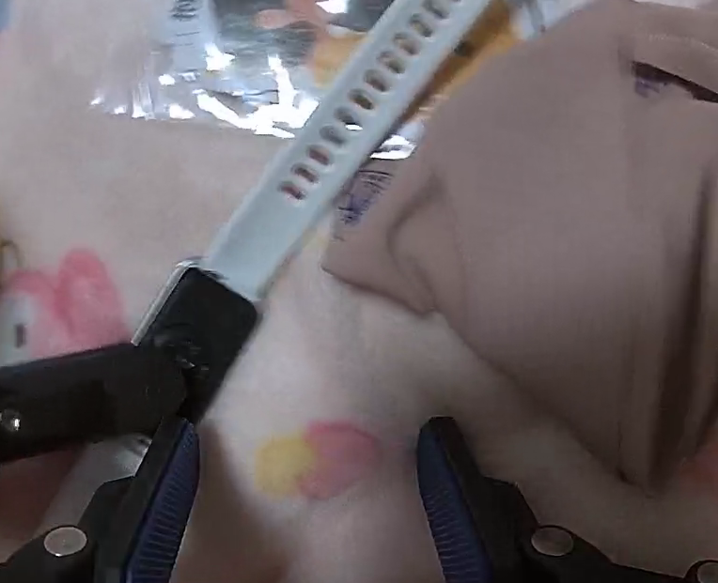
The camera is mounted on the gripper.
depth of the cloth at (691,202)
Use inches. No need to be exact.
3 inches
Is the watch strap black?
No, it's white.
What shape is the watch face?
Rectangular with rounded corners.
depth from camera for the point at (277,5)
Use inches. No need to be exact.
4 inches
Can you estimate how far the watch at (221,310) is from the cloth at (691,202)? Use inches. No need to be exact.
3 inches
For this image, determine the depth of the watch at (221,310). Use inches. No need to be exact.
4 inches
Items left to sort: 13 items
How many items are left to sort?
There are 13 items left to sort.
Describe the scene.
A watch with a pale strap lies on a light surface printed with colorful shapes, next to a folded brownish fabric item. A shiny clear plastic packet sits behind them. The dark jaws of a gripper reach in from the bottom edge.
